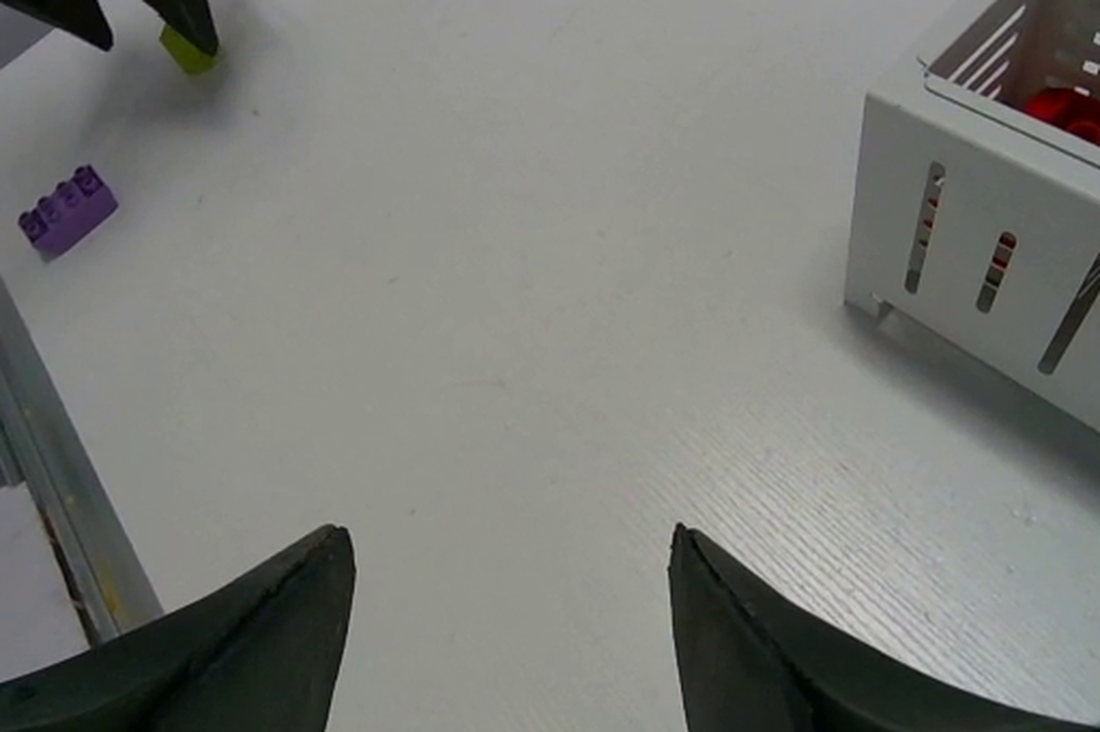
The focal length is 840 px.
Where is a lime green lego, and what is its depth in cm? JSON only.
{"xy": [194, 63], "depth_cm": 60.3}
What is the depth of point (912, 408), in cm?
37.4
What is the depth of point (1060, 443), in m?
0.35
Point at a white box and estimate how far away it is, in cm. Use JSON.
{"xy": [1068, 258], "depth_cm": 27.6}
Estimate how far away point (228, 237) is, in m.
0.53
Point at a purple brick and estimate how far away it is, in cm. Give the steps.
Pixel: (80, 202)
Endpoints: (33, 242), (104, 183)
Apparent span = √((104 - 33)² + (242 - 183)²) = 92 px
True span ≈ 6.1 cm
Depth = focal length · true span / apparent span = 840 · 6.1 / 92 = 55.7 cm
